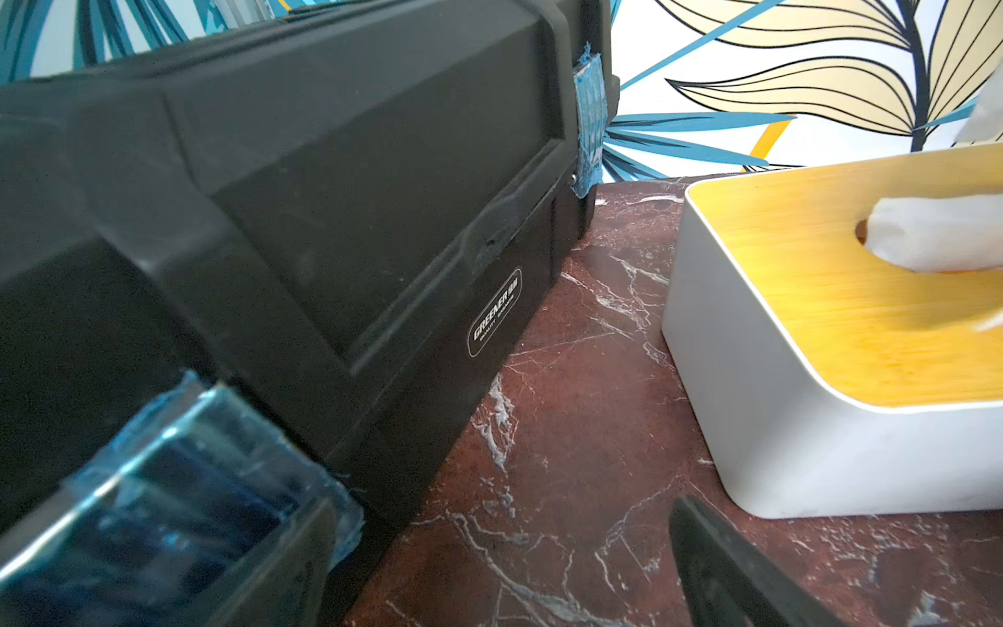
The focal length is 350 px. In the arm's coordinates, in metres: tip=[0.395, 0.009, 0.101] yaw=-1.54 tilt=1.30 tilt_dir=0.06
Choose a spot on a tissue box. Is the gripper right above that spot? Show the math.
Tissue box: pixel (841, 371)
Going straight down, the gripper lands at: (521, 594)
Offset right in the image ≈ 0.103 m
Offset up in the image ≈ 0.030 m
Image right, in the arm's axes = (cos(yaw), sin(yaw)) = (cos(-1.54), sin(-1.54)) = (0.031, -1.000)
Image up, in the arm's axes = (-sin(yaw), cos(yaw)) = (1.000, 0.031)
Move = offset right * image right + offset up * image up = 0.103 * (0.031, -1.000) + 0.030 * (1.000, 0.031) = (0.033, -0.102) m
Goal = tip + move = (0.395, 0.009) + (0.033, -0.102) = (0.428, -0.093) m
Length of the move = sqrt(0.033^2 + (-0.102)^2) = 0.107 m
Lined up (within 0.02 m)? 0.107 >= 0.02, so no
